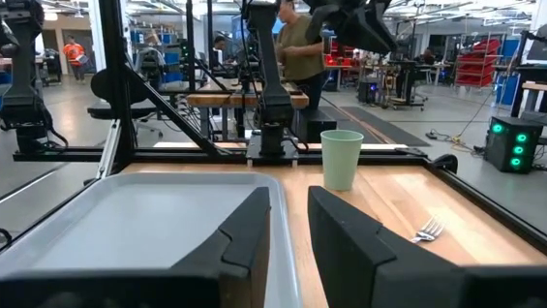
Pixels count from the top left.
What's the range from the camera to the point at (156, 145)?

846 millimeters

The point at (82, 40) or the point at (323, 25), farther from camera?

The point at (82, 40)

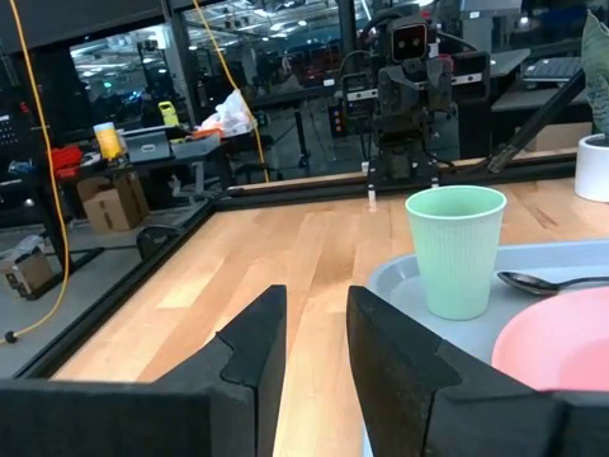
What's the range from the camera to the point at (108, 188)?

3477 millimeters

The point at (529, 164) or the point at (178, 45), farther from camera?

The point at (178, 45)

